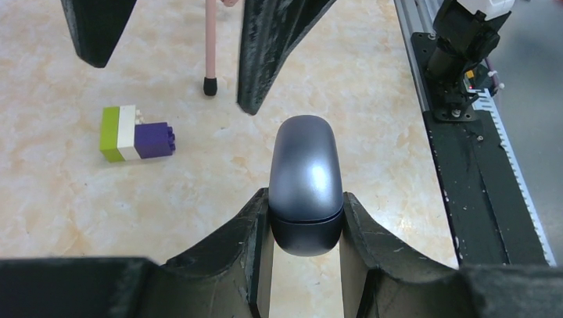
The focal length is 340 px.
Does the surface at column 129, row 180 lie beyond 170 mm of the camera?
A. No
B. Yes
B
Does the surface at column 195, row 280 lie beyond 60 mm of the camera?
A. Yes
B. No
B
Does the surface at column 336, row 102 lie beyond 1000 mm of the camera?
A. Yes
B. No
B
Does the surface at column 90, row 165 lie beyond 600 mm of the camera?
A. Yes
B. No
B
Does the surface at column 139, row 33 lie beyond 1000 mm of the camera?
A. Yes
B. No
B
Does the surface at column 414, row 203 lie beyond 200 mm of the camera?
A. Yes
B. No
A
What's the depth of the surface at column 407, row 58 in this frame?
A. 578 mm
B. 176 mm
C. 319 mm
A
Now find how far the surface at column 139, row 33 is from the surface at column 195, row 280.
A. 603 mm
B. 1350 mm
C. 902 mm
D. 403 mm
A
